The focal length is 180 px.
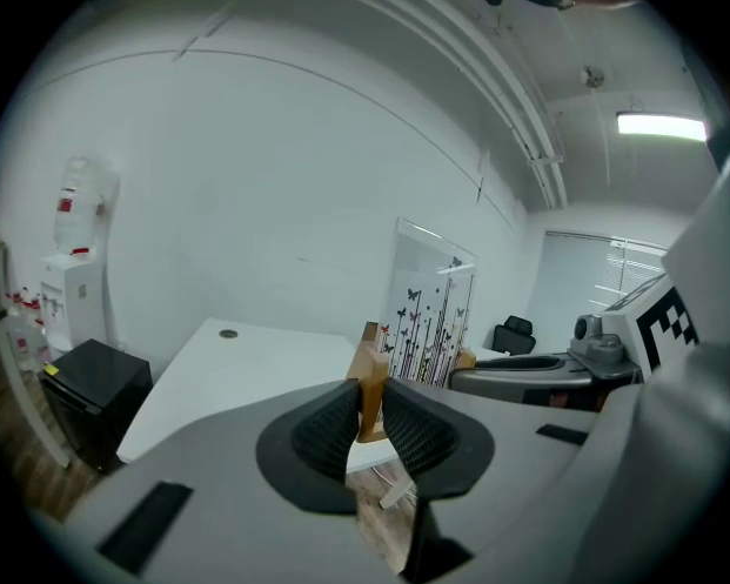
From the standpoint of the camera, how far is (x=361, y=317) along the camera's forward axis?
110.3cm

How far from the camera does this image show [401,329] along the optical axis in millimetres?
104

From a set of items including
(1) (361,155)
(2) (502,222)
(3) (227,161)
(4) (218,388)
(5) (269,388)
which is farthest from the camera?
(2) (502,222)

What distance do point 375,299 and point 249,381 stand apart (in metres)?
0.832

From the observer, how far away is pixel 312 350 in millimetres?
658

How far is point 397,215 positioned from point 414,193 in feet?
0.690

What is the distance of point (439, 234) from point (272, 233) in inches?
43.16

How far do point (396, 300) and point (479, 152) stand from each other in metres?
2.059

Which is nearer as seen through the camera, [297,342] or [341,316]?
[297,342]

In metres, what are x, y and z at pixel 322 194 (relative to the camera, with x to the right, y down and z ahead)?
(-0.221, -0.506, 0.841)

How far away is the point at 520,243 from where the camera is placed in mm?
1853

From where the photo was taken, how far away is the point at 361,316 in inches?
43.35

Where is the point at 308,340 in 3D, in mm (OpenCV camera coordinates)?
(-242, 207, 730)

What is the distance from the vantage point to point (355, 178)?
34.93 inches

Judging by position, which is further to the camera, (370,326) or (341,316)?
(341,316)

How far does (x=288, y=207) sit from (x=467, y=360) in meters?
0.936

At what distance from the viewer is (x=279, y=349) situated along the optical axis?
1.934 feet

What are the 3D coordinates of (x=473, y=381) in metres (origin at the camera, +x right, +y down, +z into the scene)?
(0.075, 0.063, 0.105)

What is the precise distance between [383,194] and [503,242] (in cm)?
159.6

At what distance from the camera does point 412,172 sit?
1014mm

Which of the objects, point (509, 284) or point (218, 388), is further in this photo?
point (509, 284)

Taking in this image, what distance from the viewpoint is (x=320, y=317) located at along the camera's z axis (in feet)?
3.246

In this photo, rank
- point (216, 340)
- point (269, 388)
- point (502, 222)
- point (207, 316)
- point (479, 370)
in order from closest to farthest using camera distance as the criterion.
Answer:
point (479, 370), point (269, 388), point (216, 340), point (207, 316), point (502, 222)
